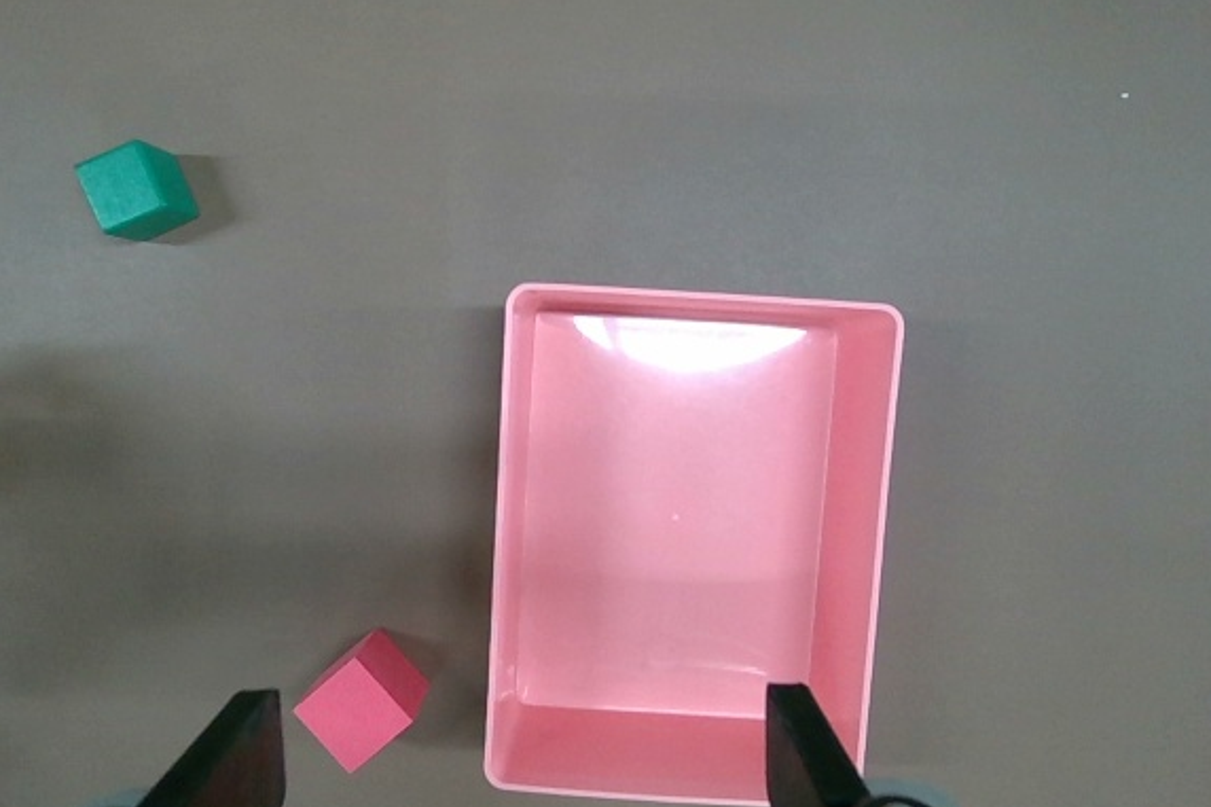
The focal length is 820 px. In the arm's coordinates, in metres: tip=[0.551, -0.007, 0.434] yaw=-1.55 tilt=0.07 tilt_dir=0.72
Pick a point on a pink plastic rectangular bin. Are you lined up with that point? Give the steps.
Pink plastic rectangular bin: at (693, 450)
Going straight down, the gripper lands at: (584, 444)
Offset right in the image ~ 0.079 m
Offset up in the image ~ -0.005 m
Image right, in the arm's axes = (cos(yaw), sin(yaw)) = (cos(-1.55), sin(-1.55)) = (0.021, -1.000)
Image up, in the arm's axes = (-sin(yaw), cos(yaw)) = (1.000, 0.021)
Move = offset right * image right + offset up * image up = 0.079 * (0.021, -1.000) + (-0.005) * (1.000, 0.021) = (-0.003, -0.079) m
Target = tip + move = (0.551, -0.007) + (-0.003, -0.079) = (0.548, -0.086) m
Distance to move = sqrt((-0.003)**2 + (-0.079)**2) = 0.079 m
Lined up (within 0.02 m)? 0.079 >= 0.02, so no
